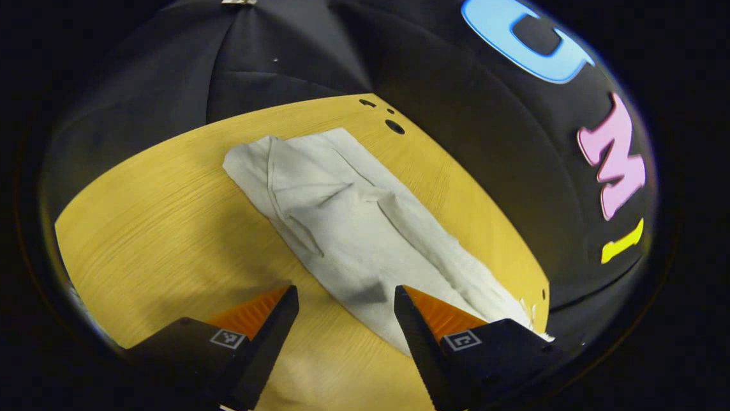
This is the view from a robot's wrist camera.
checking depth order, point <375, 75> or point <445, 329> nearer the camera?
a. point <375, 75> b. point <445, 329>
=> b
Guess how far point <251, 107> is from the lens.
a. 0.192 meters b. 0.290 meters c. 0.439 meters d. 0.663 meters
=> c
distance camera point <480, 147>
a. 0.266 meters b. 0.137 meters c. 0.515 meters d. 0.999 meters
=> c
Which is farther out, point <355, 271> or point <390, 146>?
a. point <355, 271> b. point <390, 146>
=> b
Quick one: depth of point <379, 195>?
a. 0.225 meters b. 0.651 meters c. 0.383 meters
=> a
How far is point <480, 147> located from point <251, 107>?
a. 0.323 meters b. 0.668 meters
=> b
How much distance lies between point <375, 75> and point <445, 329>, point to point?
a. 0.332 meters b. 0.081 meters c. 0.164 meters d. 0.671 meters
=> d
